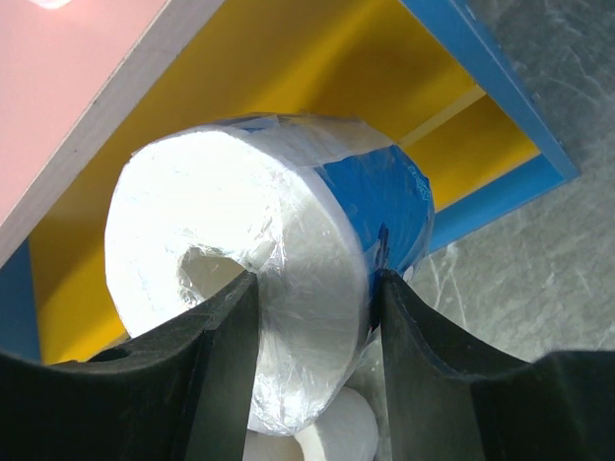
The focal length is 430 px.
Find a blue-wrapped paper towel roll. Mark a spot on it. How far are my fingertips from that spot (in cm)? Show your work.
Where the fingertips would meet: pixel (321, 276), depth ≈ 14.9 cm
Blue-wrapped paper towel roll: pixel (288, 197), depth ≈ 12.3 cm
Forward = object depth - fingertip depth = 12.3 - 14.9 = -2.6 cm
Right of the fingertips ≈ -0.9 cm
Down from the fingertips ≈ -2.6 cm
Distance = sqrt(forward^2 + right^2 + down^2) = sqrt((-2.6)^2 + (-0.9)^2 + (-2.6)^2) = 3.8 cm
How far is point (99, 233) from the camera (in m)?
0.39
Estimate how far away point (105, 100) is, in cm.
12.7
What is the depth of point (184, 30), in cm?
11.4
